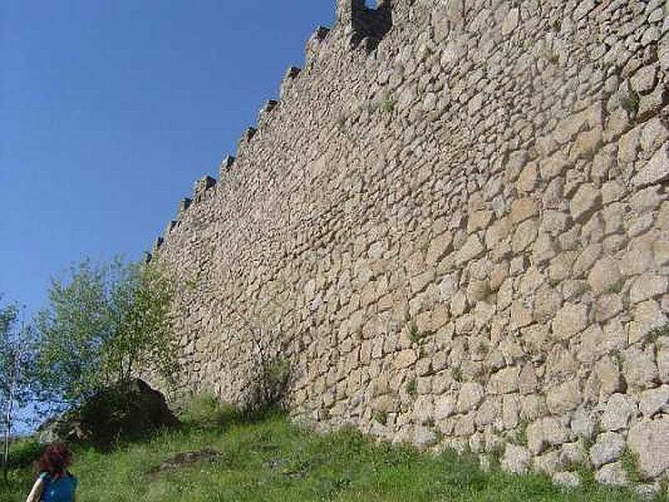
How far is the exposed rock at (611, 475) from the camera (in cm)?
657.8
